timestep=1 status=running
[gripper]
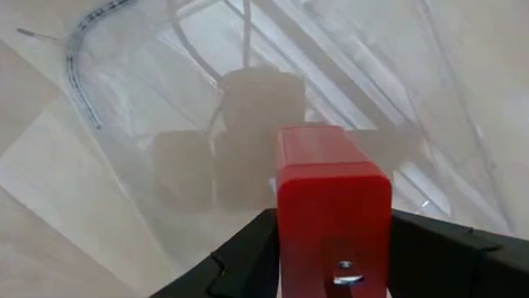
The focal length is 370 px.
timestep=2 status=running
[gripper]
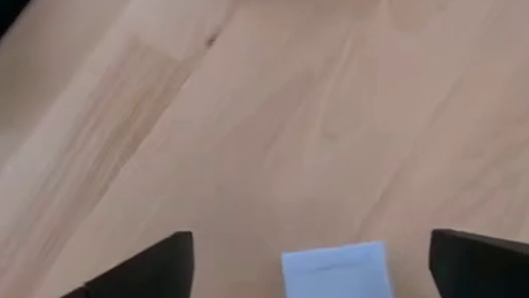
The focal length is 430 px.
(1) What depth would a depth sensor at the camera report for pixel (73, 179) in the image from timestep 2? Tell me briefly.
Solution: The z-distance from the camera to pixel (73, 179) in the image from timestep 2 is 18.4 centimeters.
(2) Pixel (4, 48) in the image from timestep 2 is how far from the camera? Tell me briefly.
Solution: The z-distance from the camera to pixel (4, 48) in the image from timestep 2 is 21.0 centimeters.
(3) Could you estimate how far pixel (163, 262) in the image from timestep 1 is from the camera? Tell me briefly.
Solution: From the lens, pixel (163, 262) in the image from timestep 1 is about 16.4 centimeters away.
